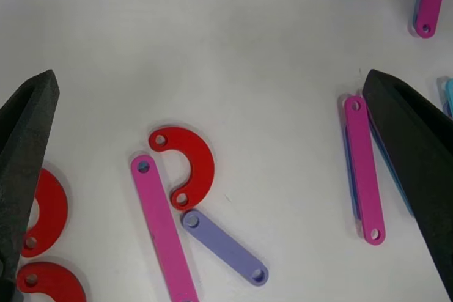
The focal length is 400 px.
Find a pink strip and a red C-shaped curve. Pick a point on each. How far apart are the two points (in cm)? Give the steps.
Pink strip: at (147, 181), depth ≈ 31.2 cm
Red C-shaped curve: at (41, 235), depth ≈ 29.5 cm
Offset across the image ≈ 8.7 cm
Depth offset = 31.2 - 29.5 = 1.7 cm
Total distance = sqrt(offset across the image^2 + depth offset^2) = sqrt(8.7^2 + 1.7^2) = 8.9 cm
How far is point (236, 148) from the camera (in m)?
0.34
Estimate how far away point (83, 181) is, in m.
0.31
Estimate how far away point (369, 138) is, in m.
0.35
